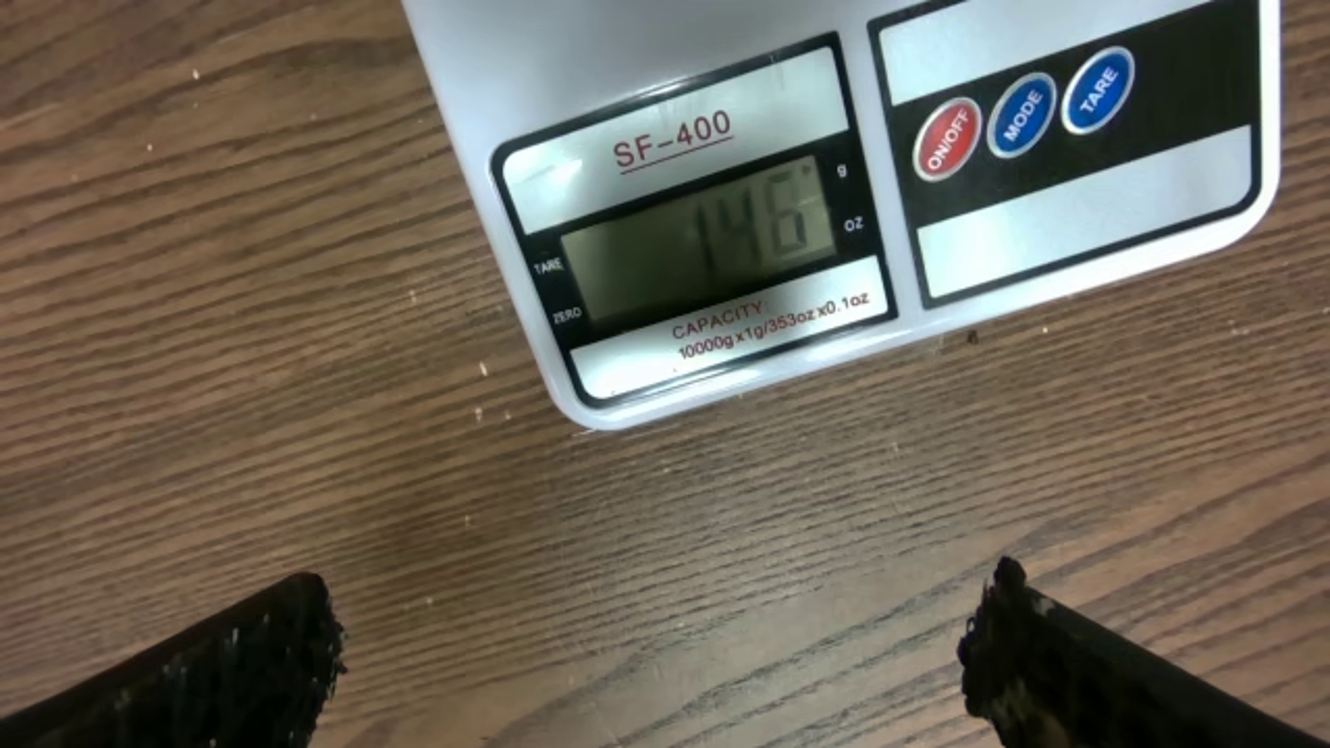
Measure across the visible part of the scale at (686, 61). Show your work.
Physical span ≈ 15.5 cm
Opposite edges: (481, 215), (1264, 215)
Span in pixels = 1264 − 481 = 783 px
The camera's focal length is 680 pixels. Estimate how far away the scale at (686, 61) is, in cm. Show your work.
Distance = focal length × physical span ÷ span in pixels = 680 × 15.5 ÷ 783 = 13.5 cm
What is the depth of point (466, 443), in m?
0.162
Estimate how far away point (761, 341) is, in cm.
14.0
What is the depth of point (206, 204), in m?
0.151
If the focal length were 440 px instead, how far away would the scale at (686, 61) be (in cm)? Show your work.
Distance = focal length × physical span ÷ span in pixels = 440 × 15.5 ÷ 783 = 8.7 cm
